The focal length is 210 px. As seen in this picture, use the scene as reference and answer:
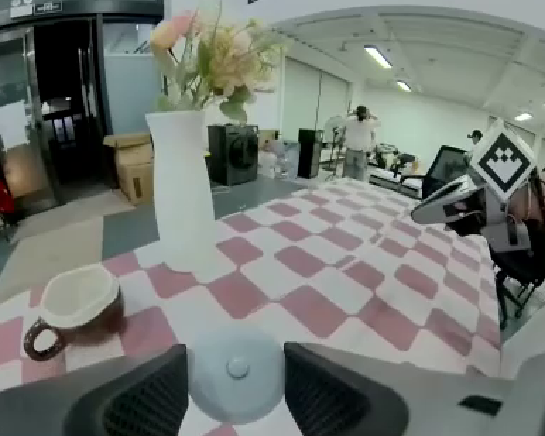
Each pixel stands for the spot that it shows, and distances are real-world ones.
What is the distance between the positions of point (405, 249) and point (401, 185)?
6.626 feet

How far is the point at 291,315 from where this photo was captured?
266 millimetres

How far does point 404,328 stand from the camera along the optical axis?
10.27 inches

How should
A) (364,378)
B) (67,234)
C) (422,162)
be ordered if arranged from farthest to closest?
(422,162)
(67,234)
(364,378)

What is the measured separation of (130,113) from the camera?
93.54 inches

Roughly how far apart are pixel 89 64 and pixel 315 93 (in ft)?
13.77

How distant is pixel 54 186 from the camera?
1.88m

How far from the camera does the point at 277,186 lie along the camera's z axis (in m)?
3.27

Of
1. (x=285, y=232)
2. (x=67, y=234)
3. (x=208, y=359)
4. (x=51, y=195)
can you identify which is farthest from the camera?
(x=51, y=195)

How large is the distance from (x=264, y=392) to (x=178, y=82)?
291 millimetres

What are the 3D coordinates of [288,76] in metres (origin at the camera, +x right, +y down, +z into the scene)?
(0.384, -2.714, 3.818)

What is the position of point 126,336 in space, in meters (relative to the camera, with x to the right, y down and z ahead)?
(-0.173, 0.143, 0.194)

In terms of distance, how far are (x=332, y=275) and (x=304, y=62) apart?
15.809 ft

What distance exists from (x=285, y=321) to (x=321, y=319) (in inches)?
1.91

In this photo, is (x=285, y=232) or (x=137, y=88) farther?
(x=137, y=88)

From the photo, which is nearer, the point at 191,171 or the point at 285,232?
the point at 191,171

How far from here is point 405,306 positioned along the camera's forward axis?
11.71 inches

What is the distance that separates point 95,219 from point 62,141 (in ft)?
4.69

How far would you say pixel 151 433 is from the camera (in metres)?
0.04

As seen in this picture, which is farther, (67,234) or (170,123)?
(67,234)

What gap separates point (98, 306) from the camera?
162mm

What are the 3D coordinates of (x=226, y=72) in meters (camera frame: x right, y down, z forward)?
(-0.043, -0.157, 0.204)

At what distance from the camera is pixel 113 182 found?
2450mm
